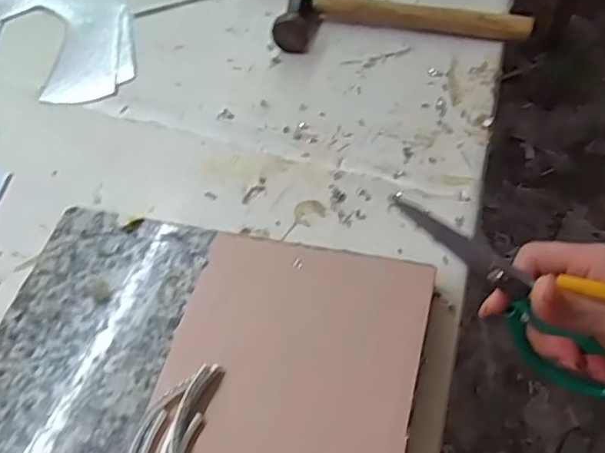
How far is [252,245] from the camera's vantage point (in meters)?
0.422

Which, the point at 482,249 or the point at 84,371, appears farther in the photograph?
the point at 84,371

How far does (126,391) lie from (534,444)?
886 millimetres

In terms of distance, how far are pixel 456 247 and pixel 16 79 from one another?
46.5cm

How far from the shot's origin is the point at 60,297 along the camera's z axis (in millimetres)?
409

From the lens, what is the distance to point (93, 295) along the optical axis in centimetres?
40.8

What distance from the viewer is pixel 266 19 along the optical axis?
24.23 inches

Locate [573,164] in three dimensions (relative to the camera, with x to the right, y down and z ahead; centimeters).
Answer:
(66.8, -15.0, 139.6)

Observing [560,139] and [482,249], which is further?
[560,139]

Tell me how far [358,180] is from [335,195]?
0.91 inches

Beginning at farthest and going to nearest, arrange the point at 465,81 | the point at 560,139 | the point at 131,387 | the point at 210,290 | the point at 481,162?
1. the point at 560,139
2. the point at 465,81
3. the point at 481,162
4. the point at 210,290
5. the point at 131,387

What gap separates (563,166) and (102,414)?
1315 millimetres

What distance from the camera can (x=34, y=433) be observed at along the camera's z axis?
1.158 ft

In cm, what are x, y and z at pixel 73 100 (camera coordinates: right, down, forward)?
(-20.6, -11.2, 56.3)

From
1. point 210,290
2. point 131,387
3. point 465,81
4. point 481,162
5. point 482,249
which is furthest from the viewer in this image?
point 465,81

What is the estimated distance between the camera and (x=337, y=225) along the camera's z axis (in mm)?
456

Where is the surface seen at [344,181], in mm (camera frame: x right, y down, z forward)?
(35, -35, 479)

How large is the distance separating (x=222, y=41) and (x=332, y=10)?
11.4 cm

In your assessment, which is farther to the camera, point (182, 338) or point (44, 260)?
point (44, 260)

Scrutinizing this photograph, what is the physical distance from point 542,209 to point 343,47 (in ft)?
2.837

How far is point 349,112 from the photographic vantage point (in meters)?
0.527

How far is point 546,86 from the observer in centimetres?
154.0

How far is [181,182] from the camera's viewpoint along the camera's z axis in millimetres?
493
